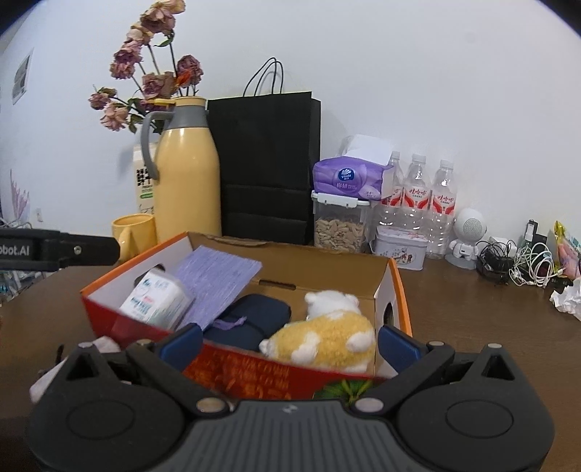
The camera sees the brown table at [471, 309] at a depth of 36.8 centimetres.
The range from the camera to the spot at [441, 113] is 47.4 centimetres.
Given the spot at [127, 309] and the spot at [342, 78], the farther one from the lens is the spot at [342, 78].
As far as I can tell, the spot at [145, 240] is 48.3 centimetres from the camera.
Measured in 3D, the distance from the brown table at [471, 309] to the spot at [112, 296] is 52.1 centimetres.
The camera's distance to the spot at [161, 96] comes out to 44.3 centimetres.
